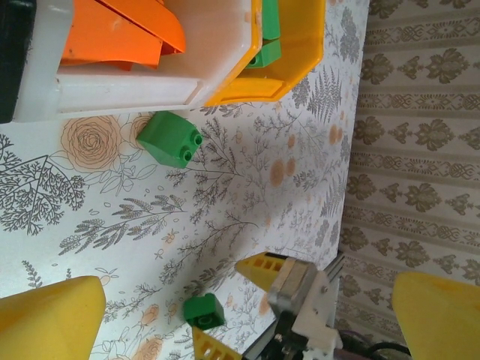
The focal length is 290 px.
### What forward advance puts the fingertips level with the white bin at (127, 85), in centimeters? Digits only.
10

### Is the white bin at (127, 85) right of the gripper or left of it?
left

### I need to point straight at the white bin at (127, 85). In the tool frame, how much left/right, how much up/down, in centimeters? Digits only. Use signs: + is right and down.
[-6, -5]

